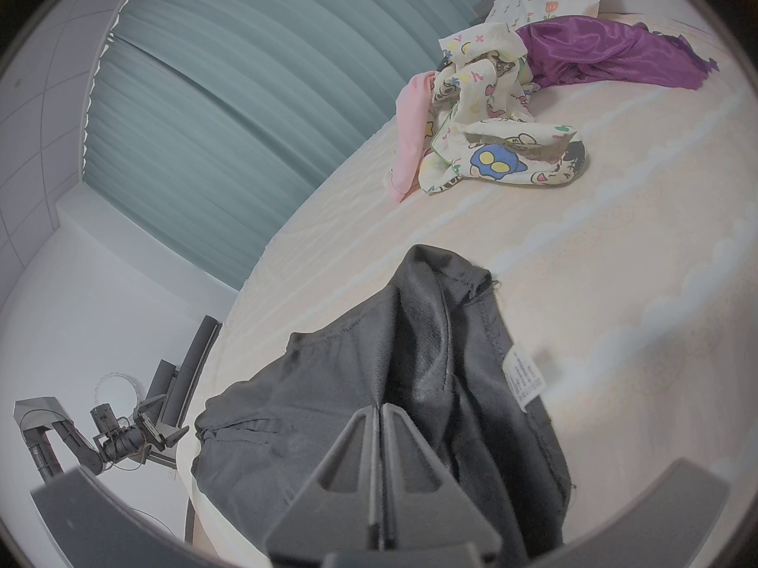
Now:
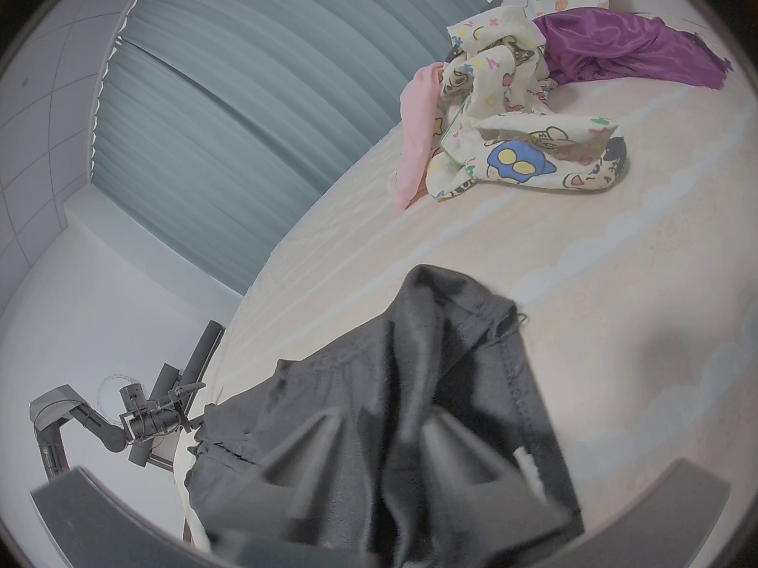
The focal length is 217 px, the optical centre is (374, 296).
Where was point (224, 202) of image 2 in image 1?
[218, 196]
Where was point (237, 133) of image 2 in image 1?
[231, 128]
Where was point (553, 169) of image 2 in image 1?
[524, 168]
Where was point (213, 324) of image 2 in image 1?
[208, 320]
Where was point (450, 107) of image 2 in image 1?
[440, 112]
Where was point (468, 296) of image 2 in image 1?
[454, 267]
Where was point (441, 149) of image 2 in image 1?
[432, 150]
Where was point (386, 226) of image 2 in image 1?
[383, 217]
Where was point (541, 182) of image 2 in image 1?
[513, 179]
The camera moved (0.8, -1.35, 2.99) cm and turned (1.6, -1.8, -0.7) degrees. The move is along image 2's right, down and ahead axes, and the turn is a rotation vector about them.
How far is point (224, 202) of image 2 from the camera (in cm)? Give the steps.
Match in image 1: (218, 196)
Lens distortion: too large to triangulate
Depth by eye ≈ 152.9 cm
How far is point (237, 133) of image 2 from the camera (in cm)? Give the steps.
Match in image 1: (231, 128)
Lens distortion: too large to triangulate
Depth by eye ≈ 114.5 cm
